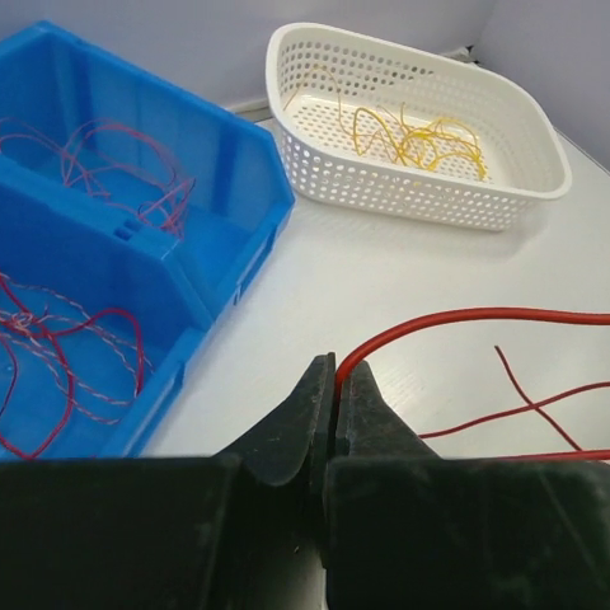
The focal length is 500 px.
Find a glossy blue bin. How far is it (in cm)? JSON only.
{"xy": [54, 238], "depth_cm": 32.6}
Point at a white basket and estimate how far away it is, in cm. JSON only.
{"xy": [378, 73], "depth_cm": 63.6}
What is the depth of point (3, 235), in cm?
34.3
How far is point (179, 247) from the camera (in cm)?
32.0
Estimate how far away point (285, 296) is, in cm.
46.0
